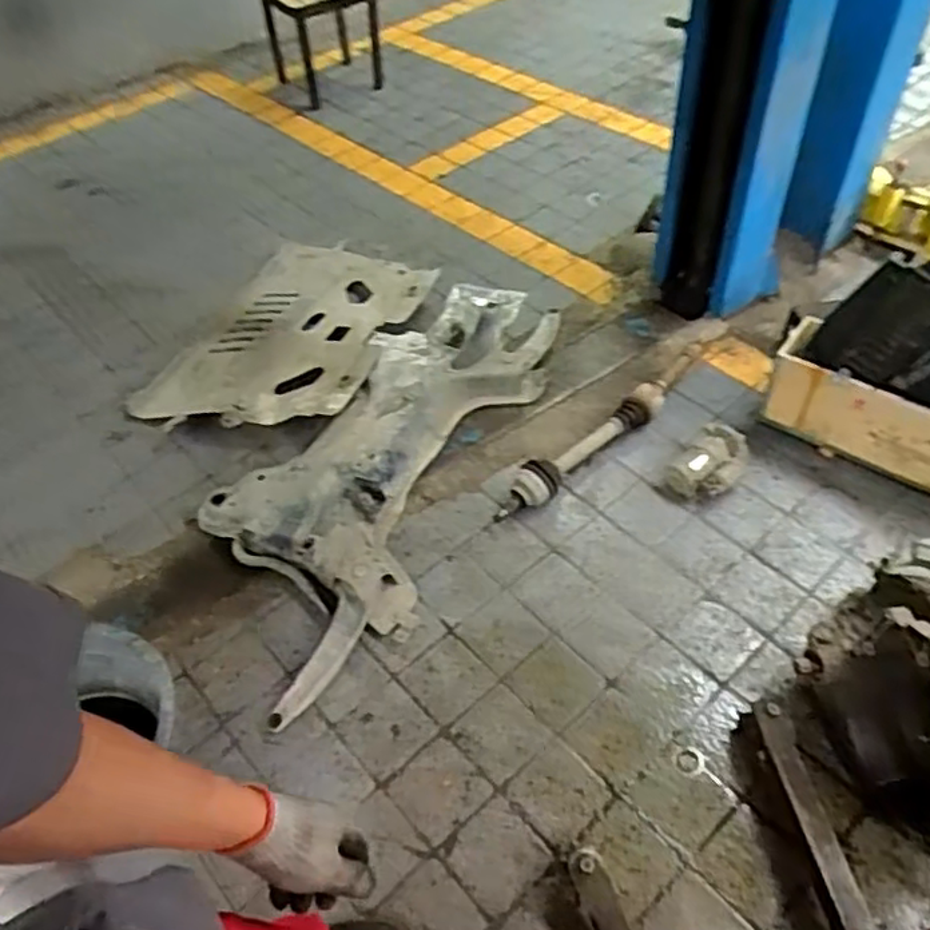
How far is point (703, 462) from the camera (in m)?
1.844
